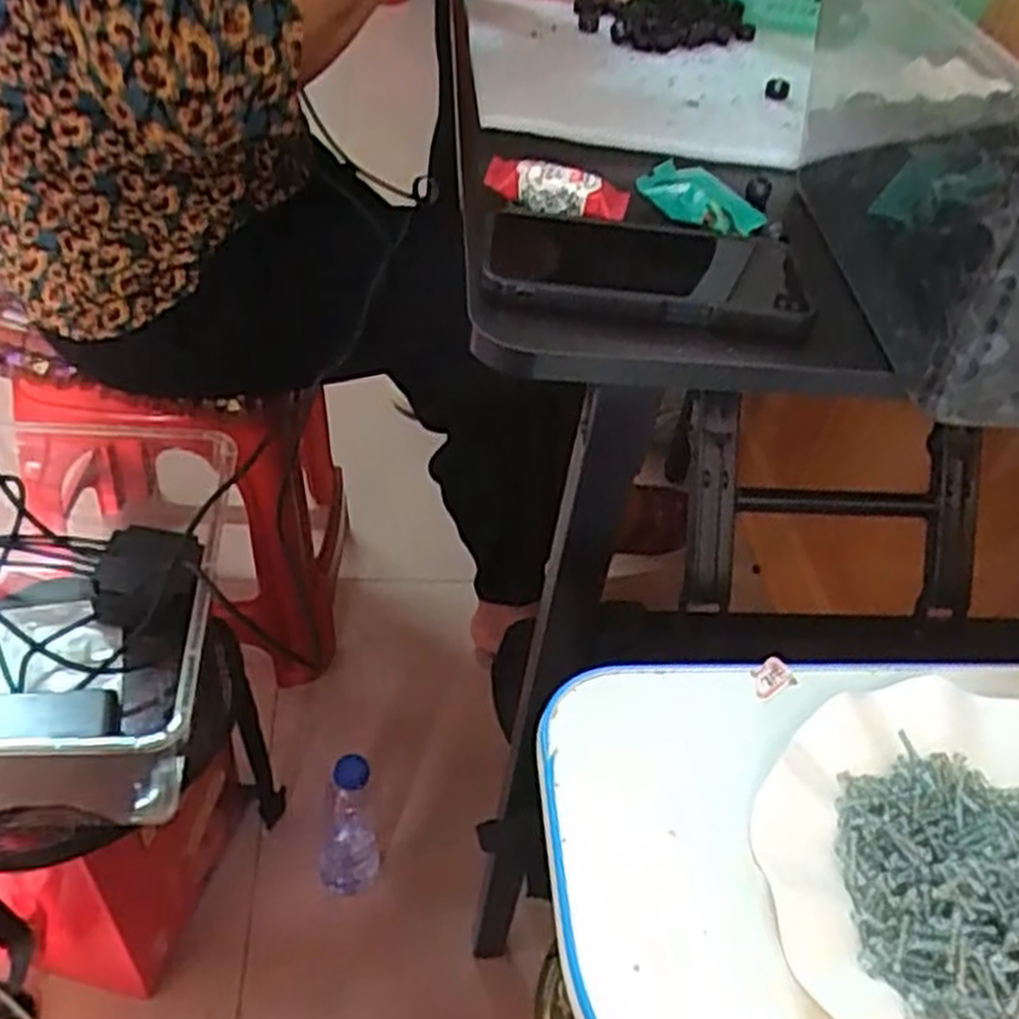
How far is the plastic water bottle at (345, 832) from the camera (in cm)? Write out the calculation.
Opposite edges: (349, 753), (349, 895)
Real size ≈ 14.2 cm
Apparent size = 895 - 753 = 142 px
Focal length ≈ 910 px
Depth = focal length * real size / apparent size = 910 * 14.2 / 142 = 91.0 cm
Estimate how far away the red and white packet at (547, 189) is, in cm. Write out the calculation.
Opposite edges: (484, 175), (628, 205)
Real size ≈ 7.9 cm
Apparent size = sqrt((628 - 484)^2 + (205 - 175)^2) = 147 px
Depth = focal length * real size / apparent size = 910 * 7.9 / 147 = 48.9 cm
